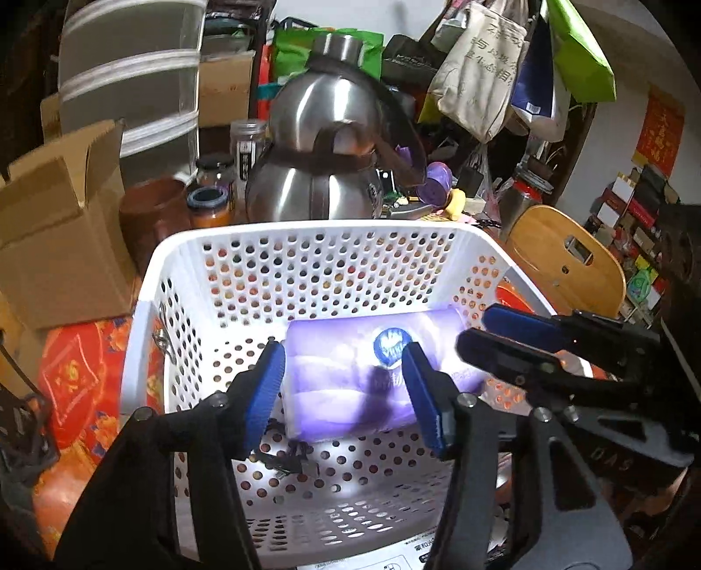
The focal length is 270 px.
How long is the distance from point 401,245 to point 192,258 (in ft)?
0.607

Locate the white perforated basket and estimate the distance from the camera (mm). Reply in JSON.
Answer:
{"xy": [306, 232], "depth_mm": 212}

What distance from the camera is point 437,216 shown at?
0.482m

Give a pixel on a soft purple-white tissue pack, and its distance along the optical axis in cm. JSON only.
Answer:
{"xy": [350, 373], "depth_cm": 12.0}

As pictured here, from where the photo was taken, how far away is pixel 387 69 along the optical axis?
0.801 meters

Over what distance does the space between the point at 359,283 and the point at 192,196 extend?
9.72 inches

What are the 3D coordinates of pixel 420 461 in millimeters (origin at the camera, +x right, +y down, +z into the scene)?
(67, 158, 186)

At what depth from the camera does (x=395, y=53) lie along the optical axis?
0.873 m

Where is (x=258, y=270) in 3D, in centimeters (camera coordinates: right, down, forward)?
(-7.2, -0.6, 22.1)

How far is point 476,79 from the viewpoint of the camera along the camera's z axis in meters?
0.501

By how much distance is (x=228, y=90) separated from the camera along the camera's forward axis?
1.811 ft

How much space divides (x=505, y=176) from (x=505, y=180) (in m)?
0.015

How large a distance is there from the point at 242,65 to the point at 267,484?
841 mm

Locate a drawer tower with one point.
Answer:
(131, 74)

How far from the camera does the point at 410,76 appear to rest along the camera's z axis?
0.805 meters

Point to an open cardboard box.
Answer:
(61, 228)

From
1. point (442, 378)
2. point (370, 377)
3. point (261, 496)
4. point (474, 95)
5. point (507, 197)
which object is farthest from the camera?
point (507, 197)

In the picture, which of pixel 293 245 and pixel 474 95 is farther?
pixel 474 95

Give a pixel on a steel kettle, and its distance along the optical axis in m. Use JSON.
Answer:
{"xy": [324, 145], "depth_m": 0.226}

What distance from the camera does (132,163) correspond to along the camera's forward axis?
0.239m

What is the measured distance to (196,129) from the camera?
0.339 metres

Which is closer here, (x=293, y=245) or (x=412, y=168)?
(x=293, y=245)
